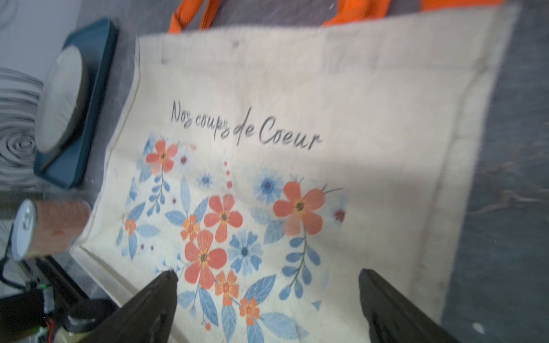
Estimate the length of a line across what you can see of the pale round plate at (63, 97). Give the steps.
Physical size ≈ 20.3 cm
Edges: (50, 151), (76, 47)
Size in the image = √((76 - 50)² + (151 - 47)²) = 107 px
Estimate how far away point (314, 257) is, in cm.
14.8
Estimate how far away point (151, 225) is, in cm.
24.1
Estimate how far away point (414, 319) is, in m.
0.064
